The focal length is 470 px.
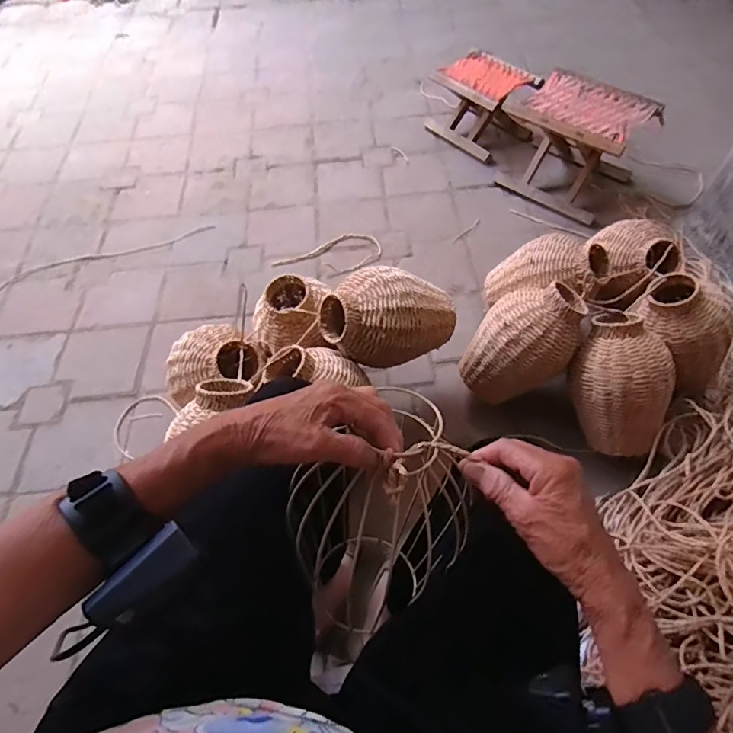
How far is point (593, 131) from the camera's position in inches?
46.17

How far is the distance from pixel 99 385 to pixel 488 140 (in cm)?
140.3

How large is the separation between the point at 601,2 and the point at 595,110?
56.21 inches

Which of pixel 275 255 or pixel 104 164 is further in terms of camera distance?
pixel 104 164

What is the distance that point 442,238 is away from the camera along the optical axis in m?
1.32

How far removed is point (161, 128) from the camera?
171.1 centimetres

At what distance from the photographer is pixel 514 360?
2.773 ft

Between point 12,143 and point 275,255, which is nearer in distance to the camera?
point 275,255

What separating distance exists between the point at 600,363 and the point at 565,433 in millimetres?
256

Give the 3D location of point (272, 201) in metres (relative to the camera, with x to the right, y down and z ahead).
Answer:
(-0.281, -0.498, 1.450)

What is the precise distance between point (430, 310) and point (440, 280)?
429mm

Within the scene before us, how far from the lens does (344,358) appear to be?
79.3cm

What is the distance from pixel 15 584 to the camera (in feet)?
0.90

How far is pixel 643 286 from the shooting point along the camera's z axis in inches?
35.27

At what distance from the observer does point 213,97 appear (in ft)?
5.95

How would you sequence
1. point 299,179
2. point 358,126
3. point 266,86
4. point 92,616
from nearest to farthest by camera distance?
point 92,616
point 299,179
point 358,126
point 266,86

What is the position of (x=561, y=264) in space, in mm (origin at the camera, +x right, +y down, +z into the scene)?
(386, -200, 907)

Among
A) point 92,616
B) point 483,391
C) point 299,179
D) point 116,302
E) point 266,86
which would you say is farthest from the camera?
point 266,86

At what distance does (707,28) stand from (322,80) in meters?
1.75

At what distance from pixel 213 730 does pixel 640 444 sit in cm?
84.0

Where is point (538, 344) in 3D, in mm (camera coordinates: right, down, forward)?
(309, -38, 820)

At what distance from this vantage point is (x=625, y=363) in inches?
30.88

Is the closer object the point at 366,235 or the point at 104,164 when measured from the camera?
the point at 366,235
